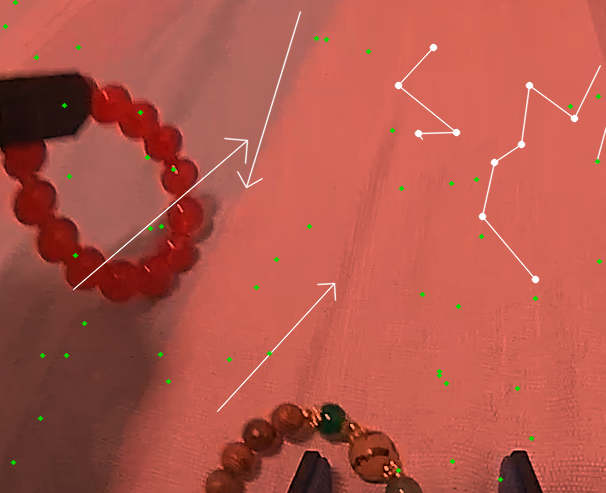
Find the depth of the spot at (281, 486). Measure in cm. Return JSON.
{"estimate_cm": 12.4}
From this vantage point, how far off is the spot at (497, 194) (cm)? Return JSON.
{"estimate_cm": 17.2}
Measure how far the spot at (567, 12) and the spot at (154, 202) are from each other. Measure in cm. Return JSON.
{"estimate_cm": 22.4}
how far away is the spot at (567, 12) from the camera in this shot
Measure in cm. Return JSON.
{"estimate_cm": 25.1}
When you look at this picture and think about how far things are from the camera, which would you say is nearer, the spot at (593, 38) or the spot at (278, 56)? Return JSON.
{"estimate": "spot at (593, 38)"}
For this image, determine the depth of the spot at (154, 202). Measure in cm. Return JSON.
{"estimate_cm": 22.1}
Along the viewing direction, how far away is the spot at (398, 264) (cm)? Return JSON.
{"estimate_cm": 16.3}
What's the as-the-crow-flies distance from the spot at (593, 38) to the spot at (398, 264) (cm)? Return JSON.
{"estimate_cm": 16.7}
